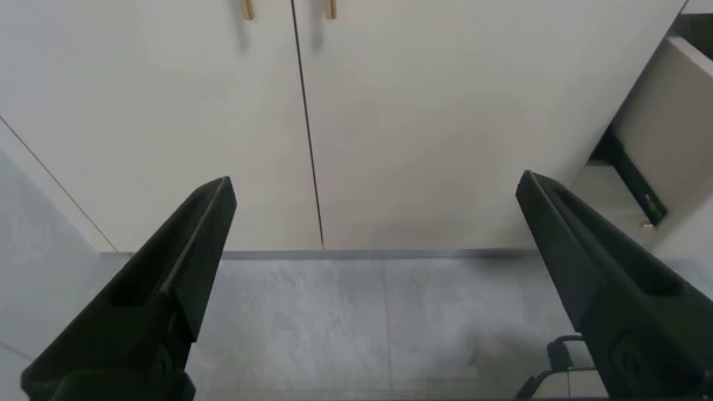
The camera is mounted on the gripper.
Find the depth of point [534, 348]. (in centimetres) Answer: ~69.9 centimetres
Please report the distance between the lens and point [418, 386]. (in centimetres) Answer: ~65.4 centimetres
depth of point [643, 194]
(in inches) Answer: ~19.1 inches
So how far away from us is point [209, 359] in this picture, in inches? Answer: ~26.5 inches
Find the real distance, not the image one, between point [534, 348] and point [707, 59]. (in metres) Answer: ~0.510 metres
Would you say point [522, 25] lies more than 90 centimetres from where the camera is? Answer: no
